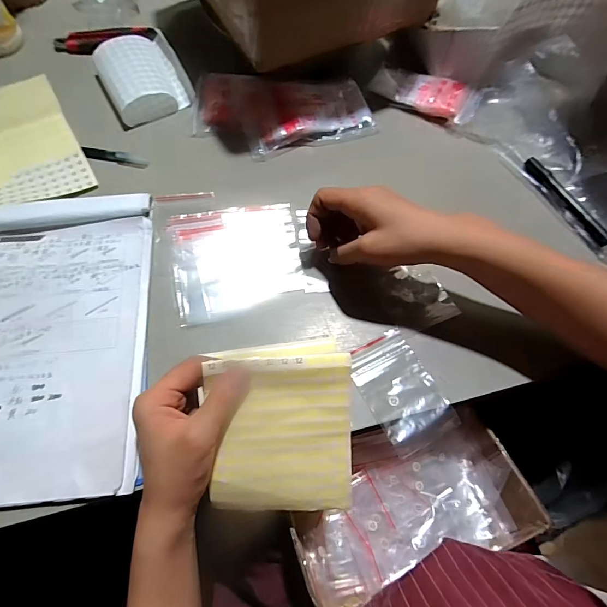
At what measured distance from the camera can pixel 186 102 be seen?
51.4 centimetres

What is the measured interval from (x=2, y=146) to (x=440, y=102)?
553 mm

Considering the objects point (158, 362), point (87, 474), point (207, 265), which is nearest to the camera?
point (87, 474)

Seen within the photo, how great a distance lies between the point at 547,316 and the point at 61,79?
0.669m

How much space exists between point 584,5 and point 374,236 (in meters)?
0.441

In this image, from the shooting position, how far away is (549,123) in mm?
488

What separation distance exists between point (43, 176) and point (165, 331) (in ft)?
0.847

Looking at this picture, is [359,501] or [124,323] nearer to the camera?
[124,323]

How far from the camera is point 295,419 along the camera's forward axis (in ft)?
1.026

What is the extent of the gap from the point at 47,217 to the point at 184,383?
26.8 centimetres

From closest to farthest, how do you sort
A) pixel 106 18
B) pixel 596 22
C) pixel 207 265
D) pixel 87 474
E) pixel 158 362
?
pixel 87 474
pixel 158 362
pixel 207 265
pixel 596 22
pixel 106 18

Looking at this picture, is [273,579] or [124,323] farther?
[273,579]

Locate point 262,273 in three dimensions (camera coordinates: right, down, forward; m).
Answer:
(-0.046, -0.031, 0.402)

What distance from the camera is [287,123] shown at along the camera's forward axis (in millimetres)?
477

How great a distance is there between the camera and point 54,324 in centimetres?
36.2

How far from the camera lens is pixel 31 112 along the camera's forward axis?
0.517 m

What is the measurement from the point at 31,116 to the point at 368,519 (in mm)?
683

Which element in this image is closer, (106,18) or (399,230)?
(399,230)

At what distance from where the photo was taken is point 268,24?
0.395 meters

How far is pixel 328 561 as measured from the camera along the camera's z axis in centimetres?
38.0

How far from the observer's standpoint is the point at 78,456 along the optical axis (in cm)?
30.7

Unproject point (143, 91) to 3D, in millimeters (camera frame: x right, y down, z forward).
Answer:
(-203, -265, 475)

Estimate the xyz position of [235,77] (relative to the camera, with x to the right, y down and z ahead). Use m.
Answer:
(-0.092, -0.299, 0.509)
